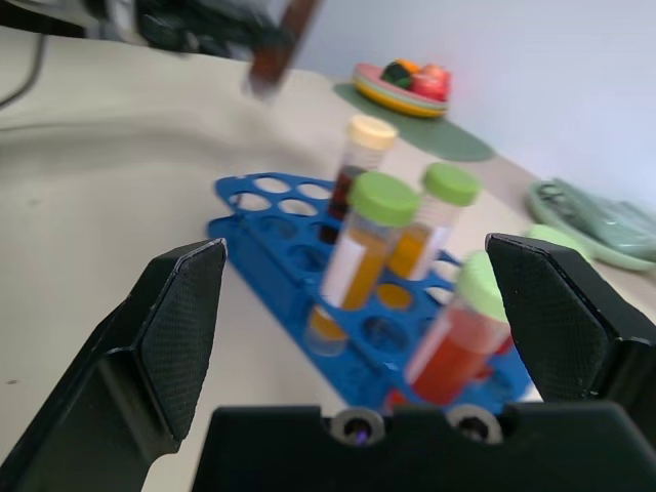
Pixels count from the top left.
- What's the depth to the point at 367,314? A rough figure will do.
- About 24 centimeters.
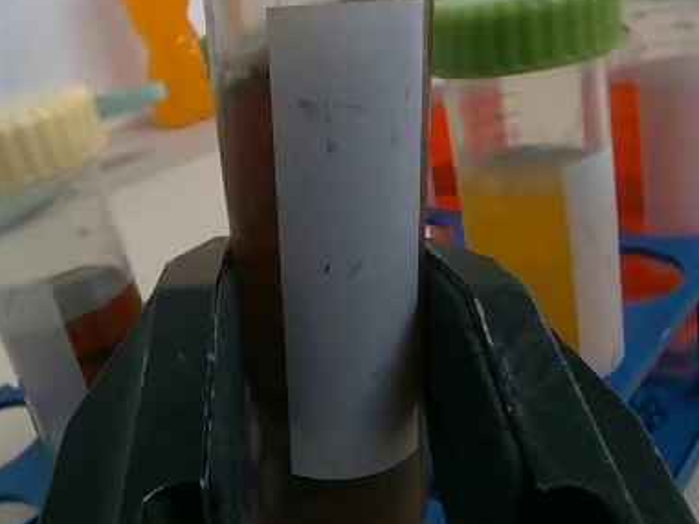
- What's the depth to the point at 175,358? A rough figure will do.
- About 7 centimeters.
